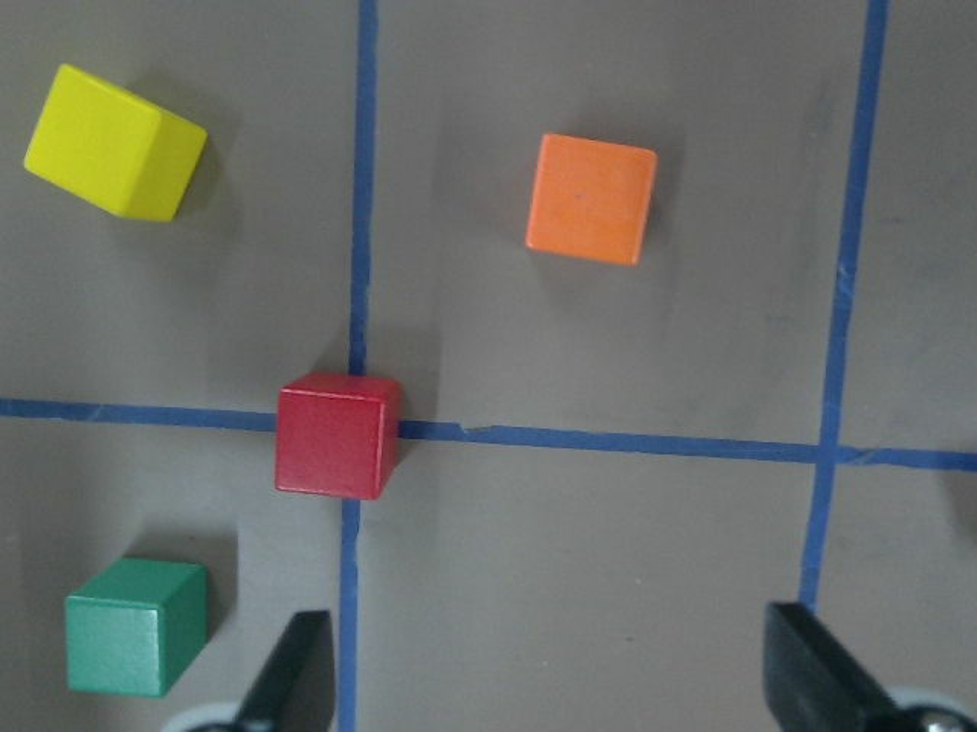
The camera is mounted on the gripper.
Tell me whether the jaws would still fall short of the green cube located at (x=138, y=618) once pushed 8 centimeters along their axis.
yes
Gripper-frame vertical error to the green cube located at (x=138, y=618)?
8.2 centimeters down
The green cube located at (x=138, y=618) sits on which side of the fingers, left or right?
left
